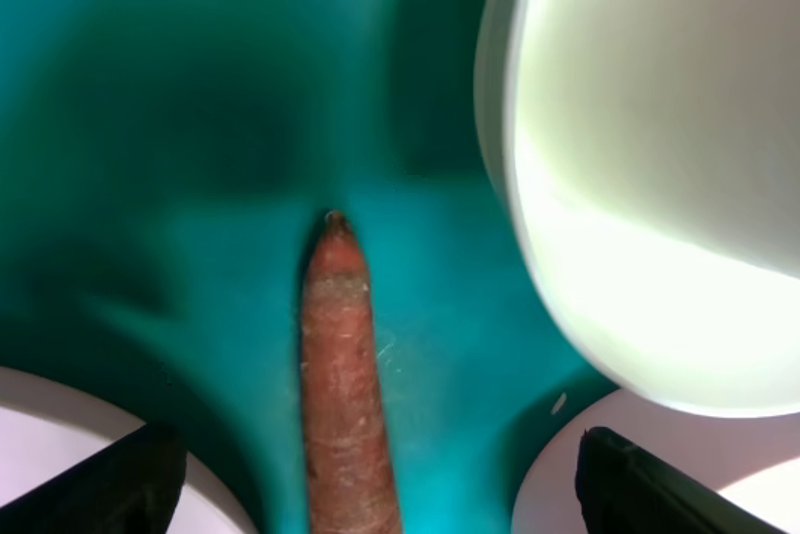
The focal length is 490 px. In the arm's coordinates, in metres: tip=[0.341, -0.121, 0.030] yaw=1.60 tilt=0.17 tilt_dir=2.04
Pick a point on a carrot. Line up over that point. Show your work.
Carrot: pixel (353, 500)
Spot straight below the gripper: (365, 389)
Offset right in the picture ≈ -0.003 m
Offset up in the picture ≈ -0.029 m
Picture right, in the arm's axes = (cos(yaw), sin(yaw)) = (cos(1.60), sin(1.60)) = (-0.029, 1.000)
Picture up, in the arm's axes = (-sin(yaw), cos(yaw)) = (-1.000, -0.029)
Move = offset right × picture right + offset up × picture up = -0.003 × (-0.029, 1.000) + (-0.029) × (-1.000, -0.029) = (0.029, -0.002) m
Goal = tip + move = (0.341, -0.121) + (0.029, -0.002) = (0.370, -0.123) m
Length of the move = √(0.029² + (-0.002)²) = 0.029 m
Already lined up (within 0.02 m)? 0.029 ≥ 0.02, so no
